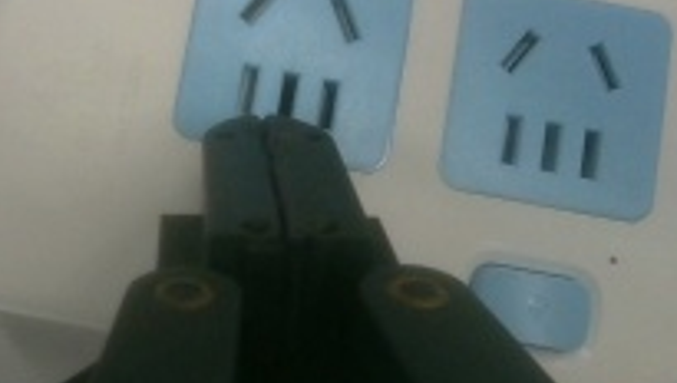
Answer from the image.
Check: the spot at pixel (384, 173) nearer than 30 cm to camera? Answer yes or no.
yes

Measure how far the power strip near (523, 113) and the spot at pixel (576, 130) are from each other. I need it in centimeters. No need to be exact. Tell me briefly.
1 cm

